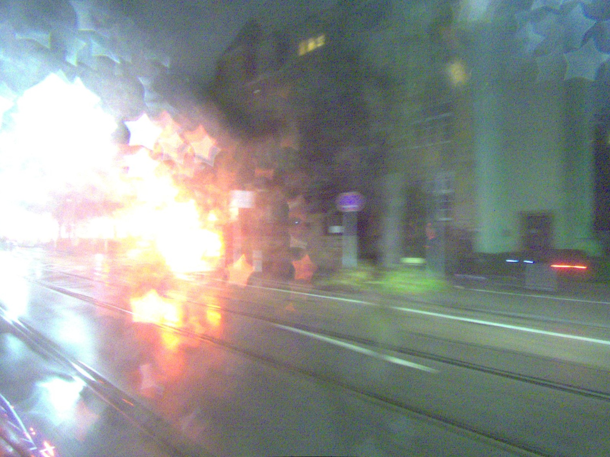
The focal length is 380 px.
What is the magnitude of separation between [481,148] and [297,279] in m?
12.3

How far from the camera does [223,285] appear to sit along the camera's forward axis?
12.9 m

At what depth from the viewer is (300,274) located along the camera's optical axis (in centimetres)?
1597

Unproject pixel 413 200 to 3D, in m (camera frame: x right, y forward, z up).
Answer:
(4.00, 13.88, 0.99)

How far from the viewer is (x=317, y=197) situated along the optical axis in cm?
1558

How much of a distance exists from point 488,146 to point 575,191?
7.27 m

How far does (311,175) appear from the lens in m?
18.2

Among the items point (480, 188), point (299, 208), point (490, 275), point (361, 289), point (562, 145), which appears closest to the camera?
point (361, 289)

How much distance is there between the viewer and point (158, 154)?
39.3 metres

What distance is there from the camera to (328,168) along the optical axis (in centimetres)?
1559

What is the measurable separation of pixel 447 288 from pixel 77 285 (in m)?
11.2

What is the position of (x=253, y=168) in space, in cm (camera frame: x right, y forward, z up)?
(-372, 2790, 422)

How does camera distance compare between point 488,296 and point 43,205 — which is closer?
point 488,296

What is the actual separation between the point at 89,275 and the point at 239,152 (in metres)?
18.5

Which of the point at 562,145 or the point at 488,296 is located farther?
the point at 562,145

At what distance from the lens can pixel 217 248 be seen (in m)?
13.2

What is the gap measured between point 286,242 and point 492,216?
1133 cm

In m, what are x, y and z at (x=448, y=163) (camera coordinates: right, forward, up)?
(7.49, 19.62, 3.28)

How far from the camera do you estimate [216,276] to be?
41.6 ft

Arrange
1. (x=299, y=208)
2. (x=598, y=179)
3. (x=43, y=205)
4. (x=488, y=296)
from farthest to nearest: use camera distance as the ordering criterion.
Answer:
(x=43, y=205) → (x=598, y=179) → (x=299, y=208) → (x=488, y=296)

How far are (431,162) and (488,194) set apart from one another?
11.5ft

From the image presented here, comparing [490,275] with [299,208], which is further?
[299,208]

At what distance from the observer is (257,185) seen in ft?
90.5
